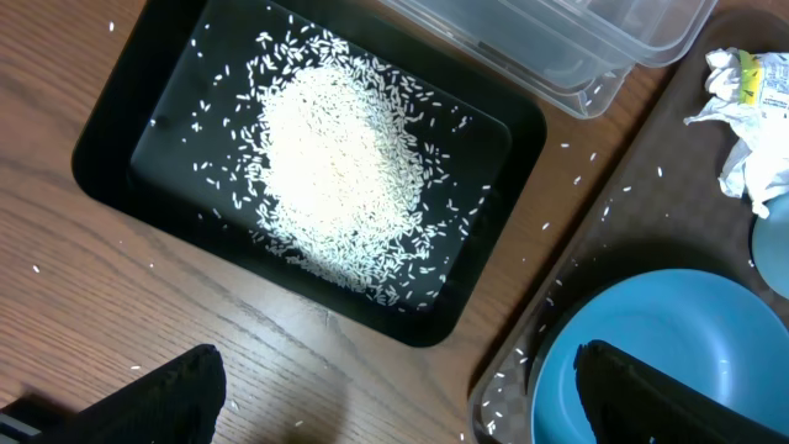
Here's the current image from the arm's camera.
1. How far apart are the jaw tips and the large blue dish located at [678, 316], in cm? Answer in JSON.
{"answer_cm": 31.7}
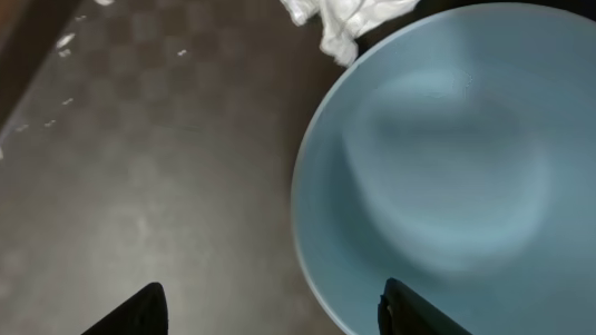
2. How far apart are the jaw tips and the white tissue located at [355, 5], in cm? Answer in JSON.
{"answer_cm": 12.0}
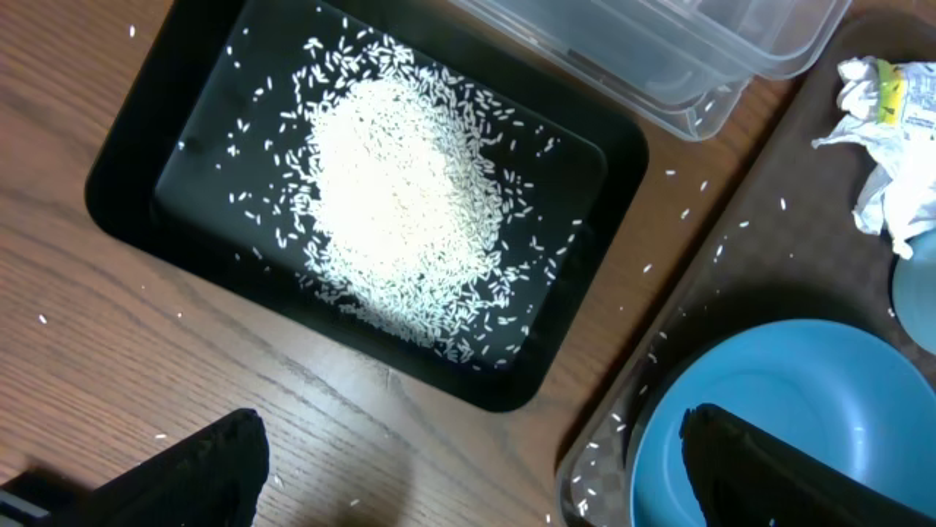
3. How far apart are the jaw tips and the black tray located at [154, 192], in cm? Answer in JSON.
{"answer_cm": 28.2}
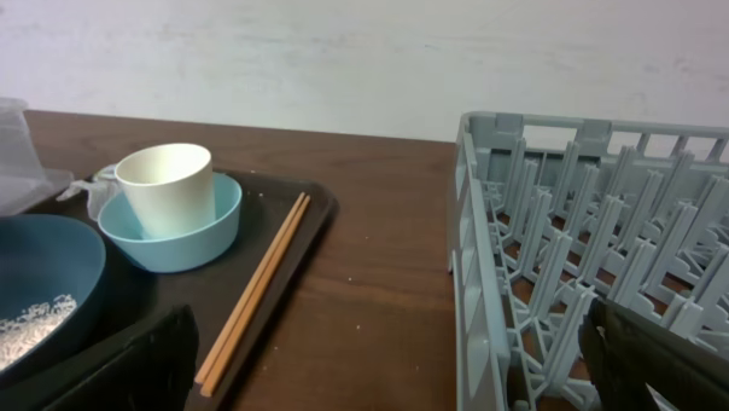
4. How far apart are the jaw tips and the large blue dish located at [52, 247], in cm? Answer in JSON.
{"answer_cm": 35.9}
